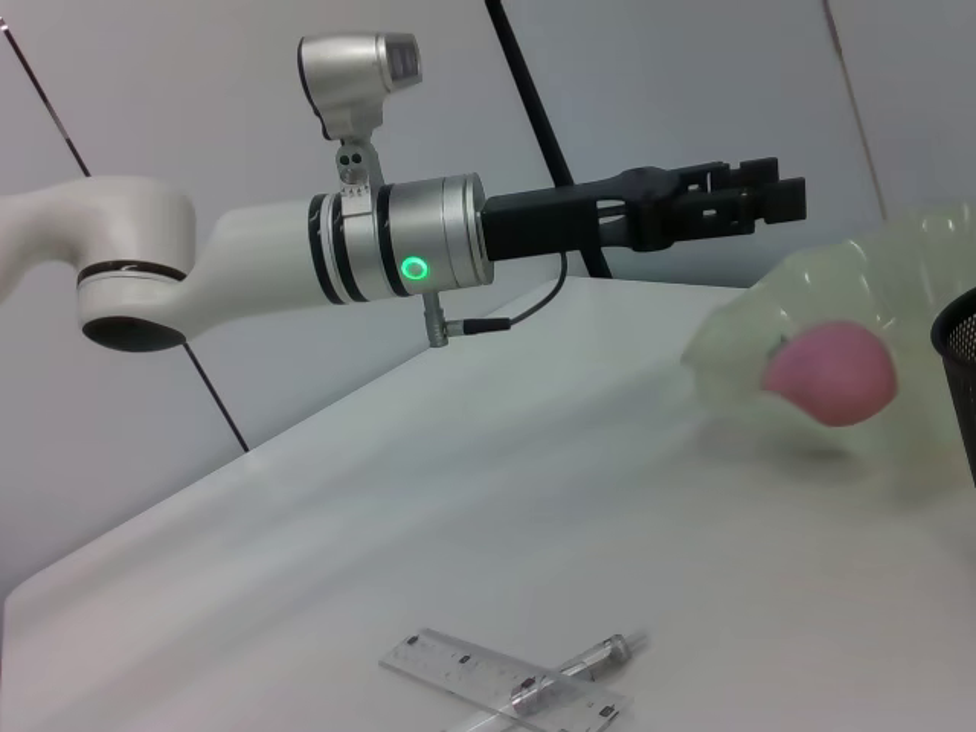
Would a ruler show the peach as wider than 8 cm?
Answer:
No
